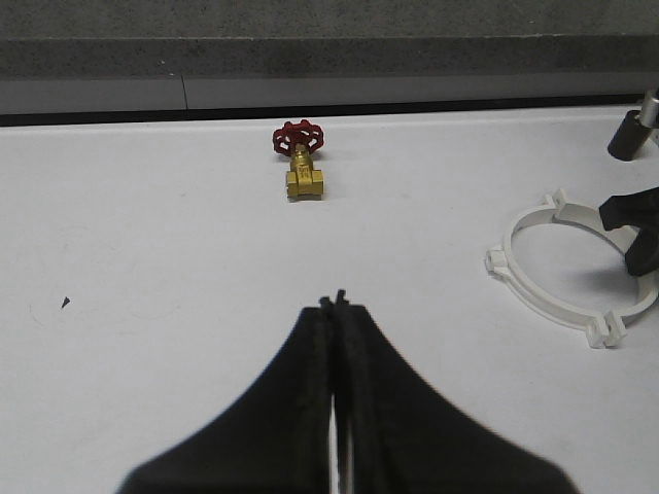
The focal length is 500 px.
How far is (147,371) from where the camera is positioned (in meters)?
0.354

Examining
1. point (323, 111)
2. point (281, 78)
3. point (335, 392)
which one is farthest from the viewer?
point (323, 111)

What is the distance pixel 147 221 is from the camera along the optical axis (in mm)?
451

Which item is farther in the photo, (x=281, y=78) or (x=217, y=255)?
(x=281, y=78)

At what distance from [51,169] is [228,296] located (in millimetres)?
233

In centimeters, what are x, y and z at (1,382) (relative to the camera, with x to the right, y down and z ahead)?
(-22.2, 10.7, 34.3)

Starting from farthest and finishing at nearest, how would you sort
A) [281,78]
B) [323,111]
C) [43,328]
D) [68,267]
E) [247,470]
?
[323,111] > [281,78] > [68,267] > [43,328] > [247,470]

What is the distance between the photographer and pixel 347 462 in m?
0.082

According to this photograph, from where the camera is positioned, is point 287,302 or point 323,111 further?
point 323,111

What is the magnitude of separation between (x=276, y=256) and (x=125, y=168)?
0.186 metres

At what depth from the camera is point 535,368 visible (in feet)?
1.227

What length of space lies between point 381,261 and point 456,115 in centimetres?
24.6

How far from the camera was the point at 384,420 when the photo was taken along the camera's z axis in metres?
0.071

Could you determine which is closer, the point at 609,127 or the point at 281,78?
the point at 281,78

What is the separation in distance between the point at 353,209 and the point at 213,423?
412mm

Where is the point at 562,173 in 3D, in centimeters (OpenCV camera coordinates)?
(24.3, -5.3, 53.2)

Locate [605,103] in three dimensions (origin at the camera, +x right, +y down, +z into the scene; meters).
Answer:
(0.338, -0.148, 0.625)

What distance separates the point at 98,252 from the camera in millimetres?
423

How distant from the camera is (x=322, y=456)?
0.070m

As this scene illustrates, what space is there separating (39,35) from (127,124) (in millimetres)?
112

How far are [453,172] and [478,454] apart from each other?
1.581ft

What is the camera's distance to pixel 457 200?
1.628ft

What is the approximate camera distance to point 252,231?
1.482 ft
